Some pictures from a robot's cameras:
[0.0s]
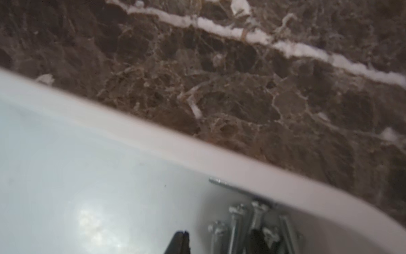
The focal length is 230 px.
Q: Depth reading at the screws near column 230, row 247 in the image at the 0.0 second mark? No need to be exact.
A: 11cm
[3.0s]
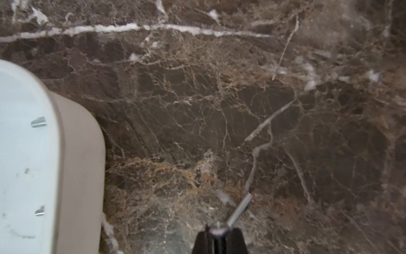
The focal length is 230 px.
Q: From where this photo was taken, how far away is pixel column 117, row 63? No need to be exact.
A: 19cm
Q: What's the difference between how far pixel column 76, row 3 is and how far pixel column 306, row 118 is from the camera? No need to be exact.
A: 4cm
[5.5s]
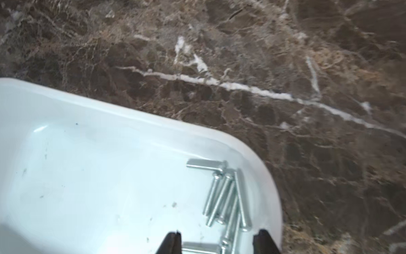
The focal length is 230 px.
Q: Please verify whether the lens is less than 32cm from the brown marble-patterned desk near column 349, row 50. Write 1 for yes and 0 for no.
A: 1
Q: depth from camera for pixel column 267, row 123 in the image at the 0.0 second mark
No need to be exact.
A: 11cm
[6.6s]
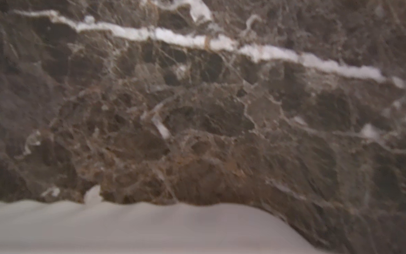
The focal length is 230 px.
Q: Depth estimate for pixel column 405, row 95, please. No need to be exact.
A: 10cm
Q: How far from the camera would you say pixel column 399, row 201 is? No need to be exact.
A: 10cm
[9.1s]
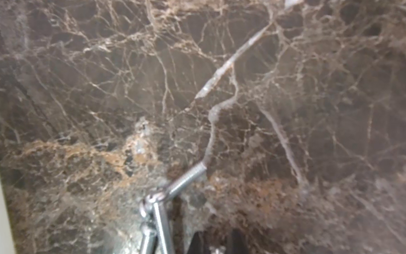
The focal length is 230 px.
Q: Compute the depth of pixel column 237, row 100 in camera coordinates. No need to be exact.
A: 10cm
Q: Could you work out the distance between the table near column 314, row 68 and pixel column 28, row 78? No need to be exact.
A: 14cm
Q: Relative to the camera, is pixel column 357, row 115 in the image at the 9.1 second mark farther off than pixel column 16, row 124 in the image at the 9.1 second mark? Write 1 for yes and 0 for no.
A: 0
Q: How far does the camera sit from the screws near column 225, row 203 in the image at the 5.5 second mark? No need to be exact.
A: 20cm
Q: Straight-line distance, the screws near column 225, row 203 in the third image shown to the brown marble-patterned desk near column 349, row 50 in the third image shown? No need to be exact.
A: 17cm
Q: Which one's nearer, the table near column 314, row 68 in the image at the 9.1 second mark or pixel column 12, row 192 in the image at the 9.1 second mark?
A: The table near column 314, row 68 in the image at the 9.1 second mark
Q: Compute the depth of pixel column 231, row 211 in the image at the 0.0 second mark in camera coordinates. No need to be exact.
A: 11cm
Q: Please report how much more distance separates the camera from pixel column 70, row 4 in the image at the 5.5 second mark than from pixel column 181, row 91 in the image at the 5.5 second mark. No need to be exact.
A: 3cm
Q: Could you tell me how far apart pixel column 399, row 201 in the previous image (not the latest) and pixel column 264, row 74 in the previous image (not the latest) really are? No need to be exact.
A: 8cm
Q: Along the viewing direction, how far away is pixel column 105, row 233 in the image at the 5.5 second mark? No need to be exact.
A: 21cm
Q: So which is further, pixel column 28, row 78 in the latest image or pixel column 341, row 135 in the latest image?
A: Pixel column 28, row 78 in the latest image
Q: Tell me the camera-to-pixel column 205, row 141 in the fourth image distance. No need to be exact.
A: 10cm
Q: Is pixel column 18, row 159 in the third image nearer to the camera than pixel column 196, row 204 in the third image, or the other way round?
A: Pixel column 196, row 204 in the third image
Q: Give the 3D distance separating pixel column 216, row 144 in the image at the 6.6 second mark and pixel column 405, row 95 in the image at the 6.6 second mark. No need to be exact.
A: 9cm
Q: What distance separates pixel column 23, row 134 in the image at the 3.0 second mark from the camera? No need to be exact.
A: 19cm
